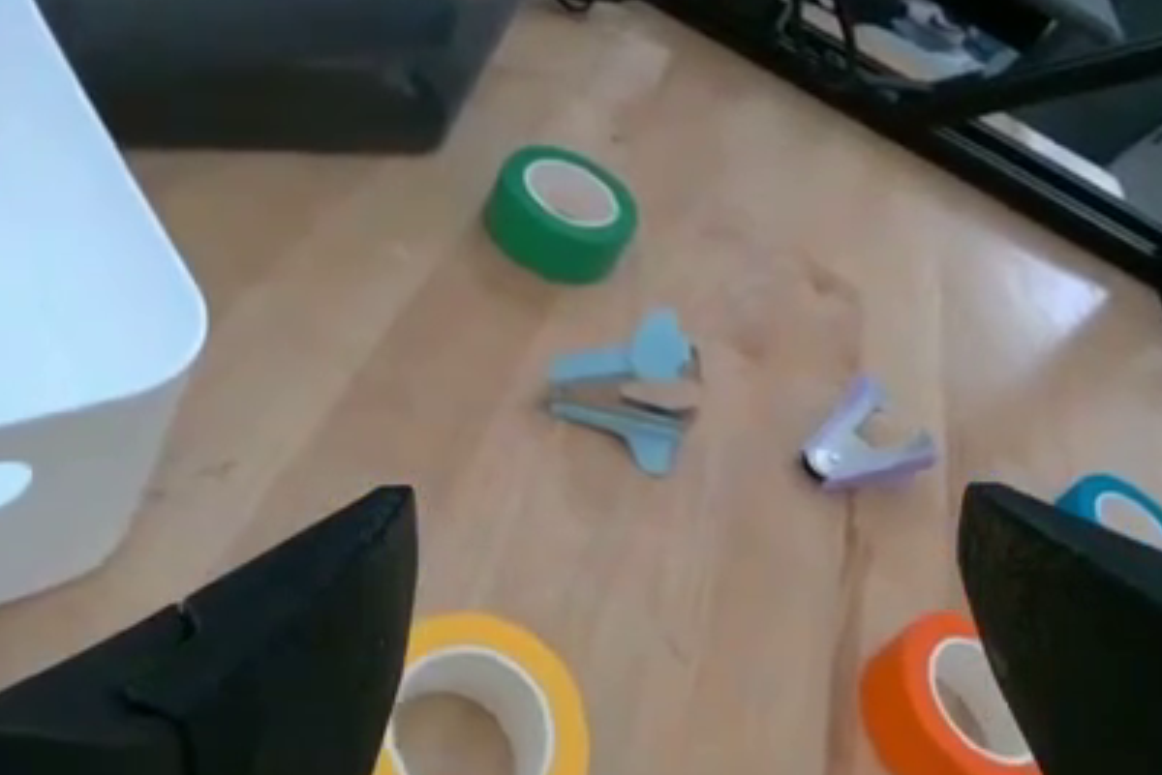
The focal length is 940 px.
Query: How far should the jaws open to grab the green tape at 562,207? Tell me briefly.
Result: Something like 5.7 cm.
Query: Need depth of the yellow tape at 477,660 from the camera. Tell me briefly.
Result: Somewhere near 24.0 cm.
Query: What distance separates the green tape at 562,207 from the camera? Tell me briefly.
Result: I'd estimate 38.9 cm.
